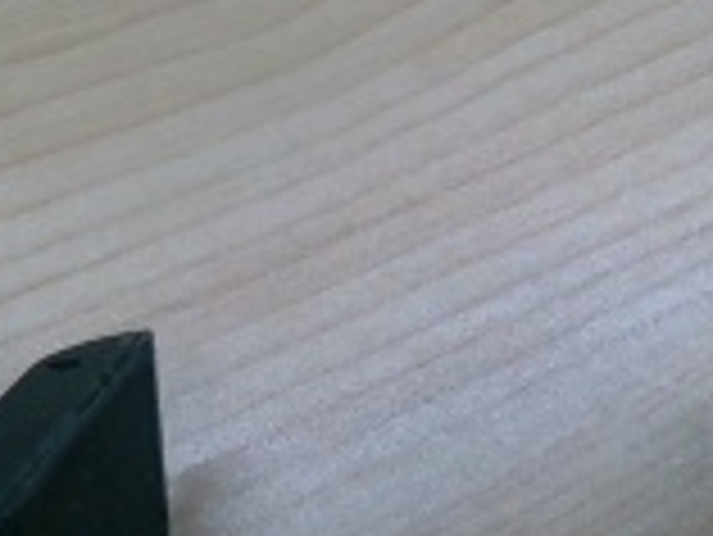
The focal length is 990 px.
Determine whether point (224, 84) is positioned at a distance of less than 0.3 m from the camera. Yep
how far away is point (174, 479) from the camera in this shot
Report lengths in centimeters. 11
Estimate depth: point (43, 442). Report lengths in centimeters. 7
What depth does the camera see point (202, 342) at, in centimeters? 12
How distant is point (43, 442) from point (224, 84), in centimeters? 8
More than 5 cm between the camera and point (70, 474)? Yep
